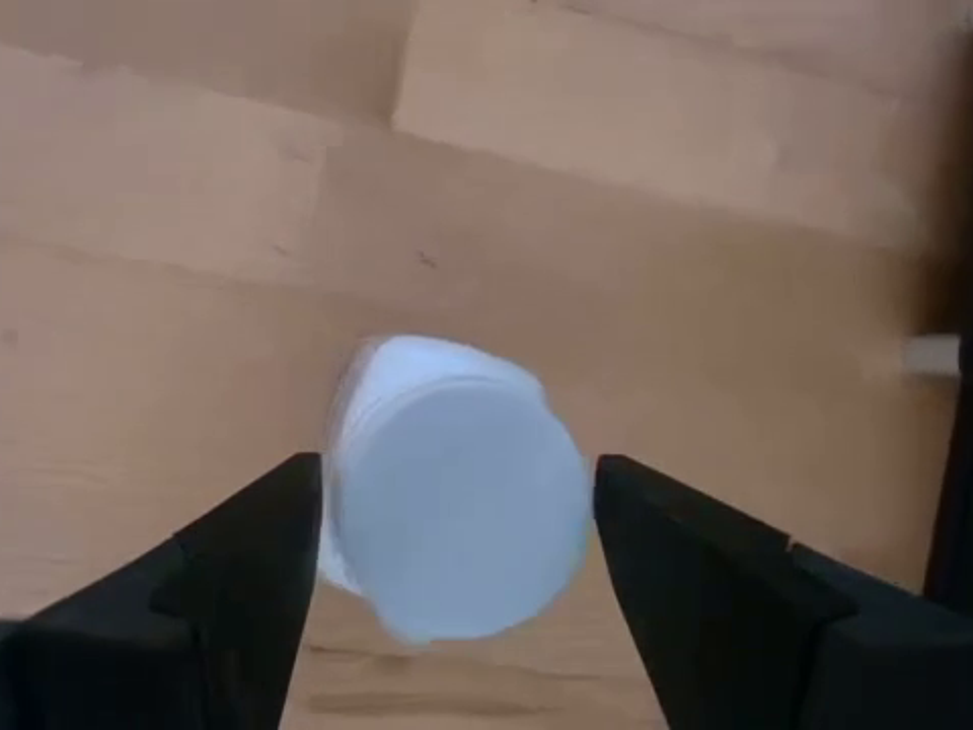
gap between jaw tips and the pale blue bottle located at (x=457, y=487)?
Around 12 millimetres.
